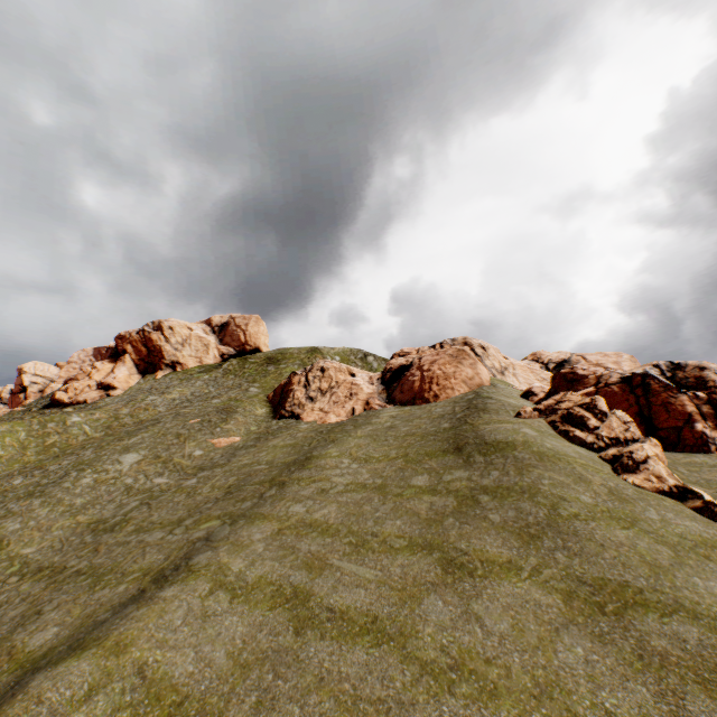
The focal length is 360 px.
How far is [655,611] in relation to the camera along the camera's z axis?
8.39 metres

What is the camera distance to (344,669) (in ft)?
25.2

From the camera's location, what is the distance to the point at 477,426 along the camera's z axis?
1948 cm

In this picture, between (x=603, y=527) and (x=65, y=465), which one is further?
(x=65, y=465)

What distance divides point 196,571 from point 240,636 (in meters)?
3.46

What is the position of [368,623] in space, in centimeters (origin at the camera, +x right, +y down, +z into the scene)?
(23, 651, 881)

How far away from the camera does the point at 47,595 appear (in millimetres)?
13117

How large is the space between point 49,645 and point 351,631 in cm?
863

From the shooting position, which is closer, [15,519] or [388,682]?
[388,682]

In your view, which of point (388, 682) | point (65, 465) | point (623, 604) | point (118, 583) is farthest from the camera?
point (65, 465)

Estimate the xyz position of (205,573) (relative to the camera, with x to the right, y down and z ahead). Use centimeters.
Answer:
(-479, 672, 1123)

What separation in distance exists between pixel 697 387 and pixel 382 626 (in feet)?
79.3

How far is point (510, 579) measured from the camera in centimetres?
977

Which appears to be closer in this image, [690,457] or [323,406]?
[690,457]

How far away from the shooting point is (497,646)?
799 cm

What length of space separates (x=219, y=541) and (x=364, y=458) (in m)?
8.24

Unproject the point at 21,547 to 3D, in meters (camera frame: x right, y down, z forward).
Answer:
(-16.62, 9.32, 17.70)

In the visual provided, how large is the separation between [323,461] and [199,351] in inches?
2100

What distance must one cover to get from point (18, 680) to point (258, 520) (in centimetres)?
721

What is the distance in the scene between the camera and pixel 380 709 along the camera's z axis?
22.3 ft

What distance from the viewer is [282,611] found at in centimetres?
947

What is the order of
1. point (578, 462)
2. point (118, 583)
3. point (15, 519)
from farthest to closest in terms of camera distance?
1. point (15, 519)
2. point (578, 462)
3. point (118, 583)

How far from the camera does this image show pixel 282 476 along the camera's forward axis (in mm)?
18547
